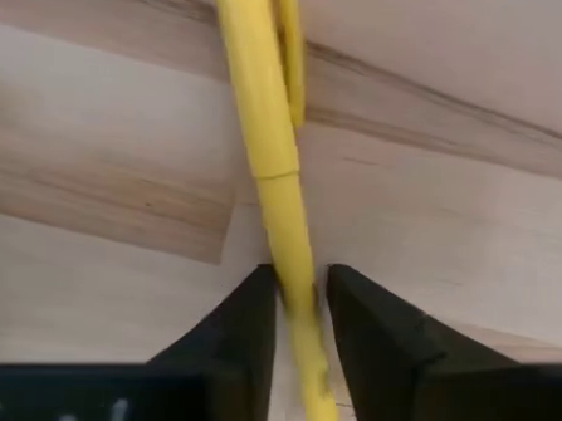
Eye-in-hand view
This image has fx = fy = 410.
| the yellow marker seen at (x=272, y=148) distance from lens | 0.089 m |
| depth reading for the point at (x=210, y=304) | 0.112 m |
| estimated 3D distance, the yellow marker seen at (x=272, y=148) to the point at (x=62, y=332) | 0.084 m |
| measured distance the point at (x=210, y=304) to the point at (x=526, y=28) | 0.104 m |
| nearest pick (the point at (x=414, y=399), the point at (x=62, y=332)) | the point at (x=414, y=399) |
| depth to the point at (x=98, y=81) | 0.099 m |
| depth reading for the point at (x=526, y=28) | 0.095 m |
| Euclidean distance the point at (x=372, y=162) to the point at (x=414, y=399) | 0.059 m |
